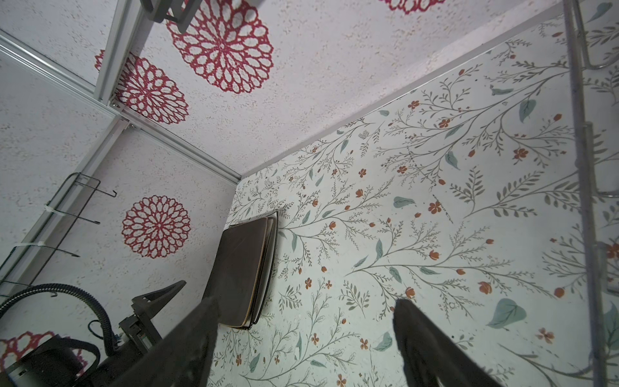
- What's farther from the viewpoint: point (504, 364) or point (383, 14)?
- point (383, 14)
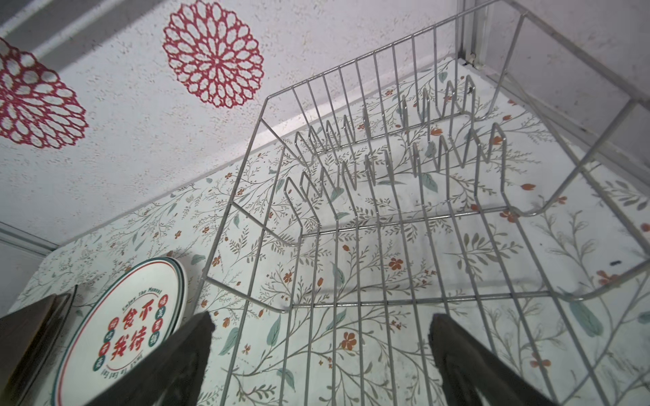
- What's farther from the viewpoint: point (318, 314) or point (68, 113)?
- point (68, 113)
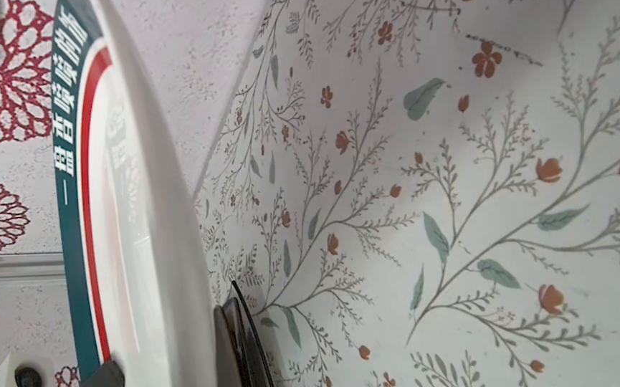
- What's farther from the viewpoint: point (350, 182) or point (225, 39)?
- point (225, 39)
